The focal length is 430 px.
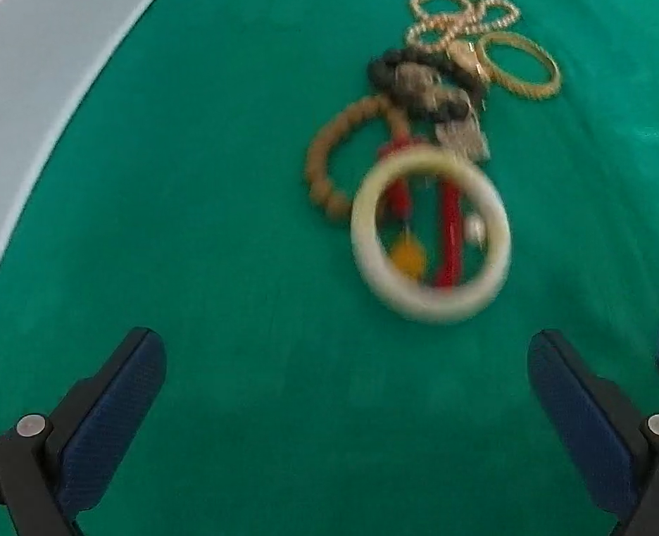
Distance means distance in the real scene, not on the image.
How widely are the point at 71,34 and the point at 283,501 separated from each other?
24.8 centimetres

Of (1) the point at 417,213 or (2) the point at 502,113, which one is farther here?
(2) the point at 502,113

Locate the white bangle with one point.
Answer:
(431, 239)

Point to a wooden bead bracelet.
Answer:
(332, 158)

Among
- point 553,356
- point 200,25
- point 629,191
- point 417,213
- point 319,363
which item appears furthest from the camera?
point 200,25

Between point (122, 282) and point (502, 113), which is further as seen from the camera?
point (502, 113)

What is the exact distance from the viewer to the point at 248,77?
0.766ft

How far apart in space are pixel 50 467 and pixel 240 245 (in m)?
0.14

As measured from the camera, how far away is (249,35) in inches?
9.88

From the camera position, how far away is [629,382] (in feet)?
0.56

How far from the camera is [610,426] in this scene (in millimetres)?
67

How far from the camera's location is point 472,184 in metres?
0.20

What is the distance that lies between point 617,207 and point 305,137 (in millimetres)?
190

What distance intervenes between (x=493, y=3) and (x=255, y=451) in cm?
36.7

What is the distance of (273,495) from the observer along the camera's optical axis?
147 mm

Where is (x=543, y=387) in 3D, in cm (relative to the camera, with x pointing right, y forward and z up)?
(5.3, 9.7, -3.1)

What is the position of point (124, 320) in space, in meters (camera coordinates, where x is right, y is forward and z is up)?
(-0.085, 0.167, -0.024)

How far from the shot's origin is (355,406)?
163mm

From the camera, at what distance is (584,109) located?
25.6 centimetres
